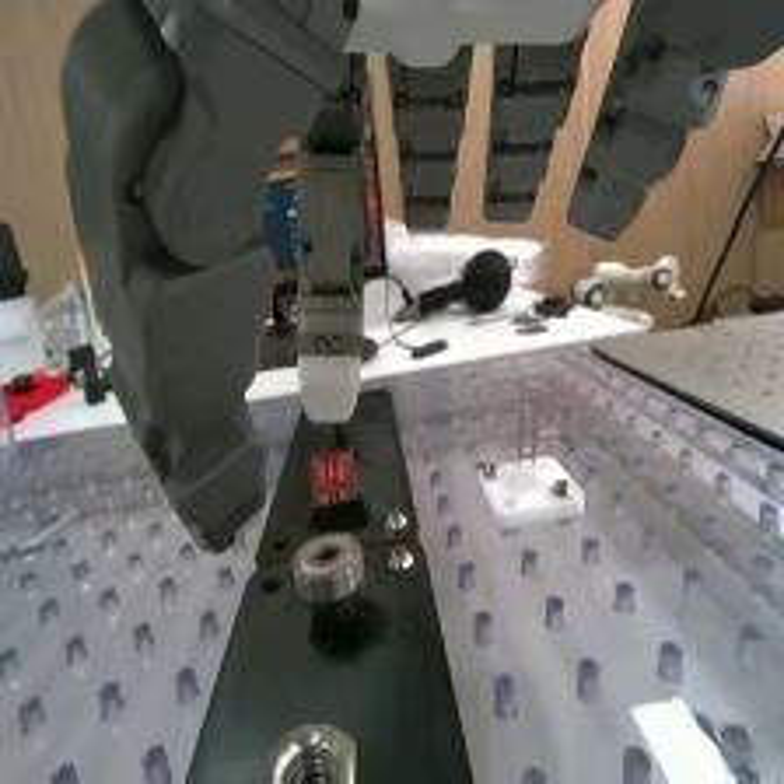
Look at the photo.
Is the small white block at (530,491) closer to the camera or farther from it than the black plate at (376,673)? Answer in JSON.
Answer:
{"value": "farther"}
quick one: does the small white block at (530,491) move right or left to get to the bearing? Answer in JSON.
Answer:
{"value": "left"}
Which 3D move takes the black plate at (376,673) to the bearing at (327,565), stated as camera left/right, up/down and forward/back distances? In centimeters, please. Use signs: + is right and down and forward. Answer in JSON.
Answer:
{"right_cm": -1.6, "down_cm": -1.8, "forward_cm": 1.8}
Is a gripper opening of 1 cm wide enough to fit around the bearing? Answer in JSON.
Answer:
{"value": false}
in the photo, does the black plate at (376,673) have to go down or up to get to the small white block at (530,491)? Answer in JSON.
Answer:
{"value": "up"}
